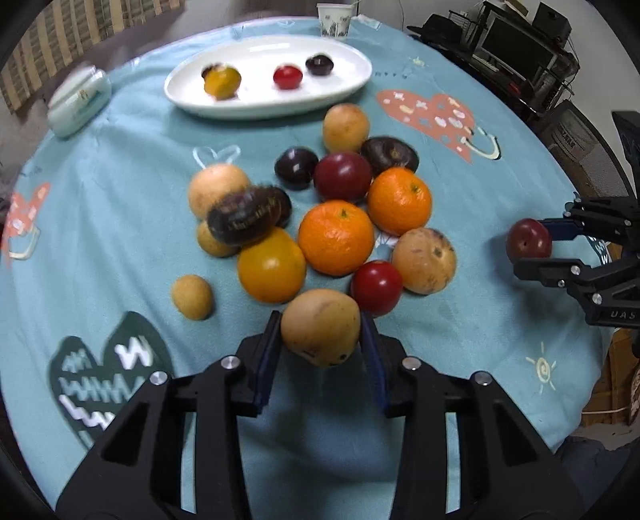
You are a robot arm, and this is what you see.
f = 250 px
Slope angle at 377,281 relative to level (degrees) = 13
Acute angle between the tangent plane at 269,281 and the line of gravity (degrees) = 56
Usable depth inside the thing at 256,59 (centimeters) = 3
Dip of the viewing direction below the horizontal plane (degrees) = 66
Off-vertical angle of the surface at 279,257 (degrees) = 74
